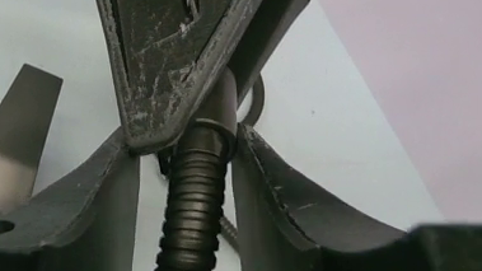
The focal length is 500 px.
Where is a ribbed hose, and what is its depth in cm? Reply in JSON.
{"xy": [193, 253], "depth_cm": 10.7}
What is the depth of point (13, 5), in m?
0.484
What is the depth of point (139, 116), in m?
0.125
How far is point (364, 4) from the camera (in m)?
0.750
